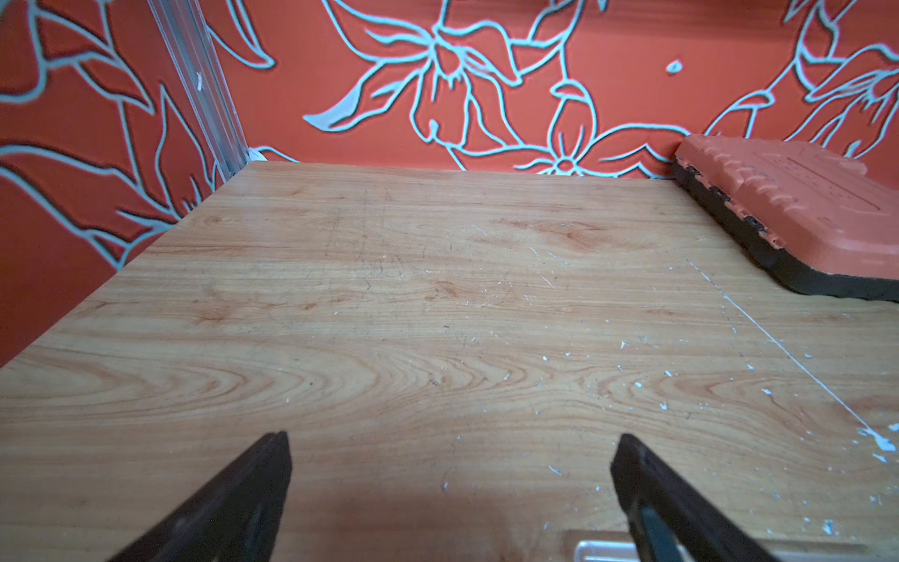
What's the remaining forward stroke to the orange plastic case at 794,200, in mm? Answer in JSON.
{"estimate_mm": 239}

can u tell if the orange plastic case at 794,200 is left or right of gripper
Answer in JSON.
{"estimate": "right"}

